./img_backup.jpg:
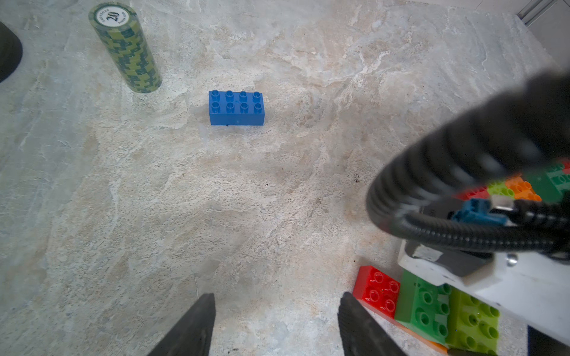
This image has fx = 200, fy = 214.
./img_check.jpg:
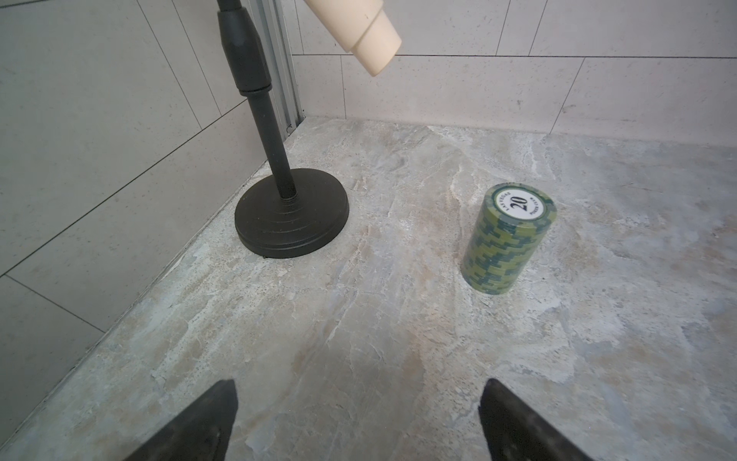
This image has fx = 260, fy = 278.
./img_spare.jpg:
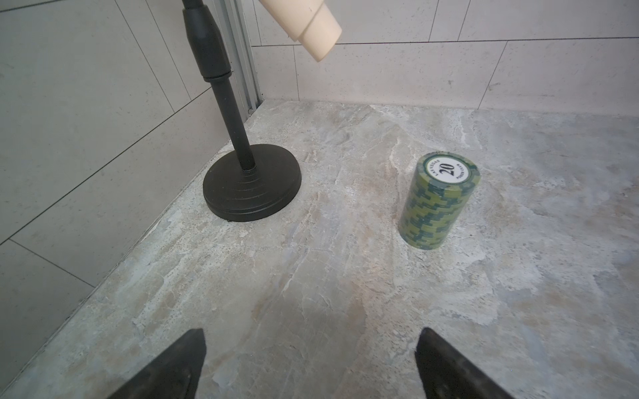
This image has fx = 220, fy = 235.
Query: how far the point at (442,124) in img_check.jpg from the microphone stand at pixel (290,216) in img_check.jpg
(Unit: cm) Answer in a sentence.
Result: Between the point at (442,124) in img_check.jpg and the microphone stand at pixel (290,216) in img_check.jpg, the distance is 28.7 centimeters.
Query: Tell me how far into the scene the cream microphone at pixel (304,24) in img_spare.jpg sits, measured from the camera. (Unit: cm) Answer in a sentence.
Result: The depth at the cream microphone at pixel (304,24) in img_spare.jpg is 14.4 centimeters.
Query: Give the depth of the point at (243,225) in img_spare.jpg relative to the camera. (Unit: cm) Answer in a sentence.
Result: The camera is separated from the point at (243,225) in img_spare.jpg by 22.9 centimeters.
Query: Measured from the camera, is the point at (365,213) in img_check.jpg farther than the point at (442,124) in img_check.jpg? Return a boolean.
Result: False
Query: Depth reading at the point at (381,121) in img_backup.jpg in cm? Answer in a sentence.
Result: The camera sees the point at (381,121) in img_backup.jpg at a depth of 28.2 centimeters.
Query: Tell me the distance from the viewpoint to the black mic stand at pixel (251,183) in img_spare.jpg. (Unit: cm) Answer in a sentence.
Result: The image puts the black mic stand at pixel (251,183) in img_spare.jpg at a depth of 24.4 centimeters.
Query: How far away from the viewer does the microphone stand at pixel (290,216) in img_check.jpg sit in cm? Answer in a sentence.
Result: The estimated depth of the microphone stand at pixel (290,216) in img_check.jpg from the camera is 24.1 centimeters.
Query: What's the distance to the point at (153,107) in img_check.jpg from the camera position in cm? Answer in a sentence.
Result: Looking through the camera, the point at (153,107) in img_check.jpg is about 25.4 centimeters away.
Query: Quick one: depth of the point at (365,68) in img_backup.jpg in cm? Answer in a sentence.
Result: The point at (365,68) in img_backup.jpg has a depth from the camera of 31.9 centimeters.
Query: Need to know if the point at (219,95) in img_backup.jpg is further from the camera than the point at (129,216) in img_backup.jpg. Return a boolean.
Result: True
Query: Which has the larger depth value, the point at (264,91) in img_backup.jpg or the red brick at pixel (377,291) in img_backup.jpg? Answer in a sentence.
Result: Comparing the red brick at pixel (377,291) in img_backup.jpg and the point at (264,91) in img_backup.jpg, the more distant object is the point at (264,91) in img_backup.jpg.
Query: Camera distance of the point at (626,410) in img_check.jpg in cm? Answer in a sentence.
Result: Measured from the camera, the point at (626,410) in img_check.jpg is 14.0 centimeters away.
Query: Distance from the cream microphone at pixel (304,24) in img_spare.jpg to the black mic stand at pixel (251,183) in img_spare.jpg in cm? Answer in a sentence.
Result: A string stretched from the black mic stand at pixel (251,183) in img_spare.jpg to the cream microphone at pixel (304,24) in img_spare.jpg would measure 14.5 centimeters.
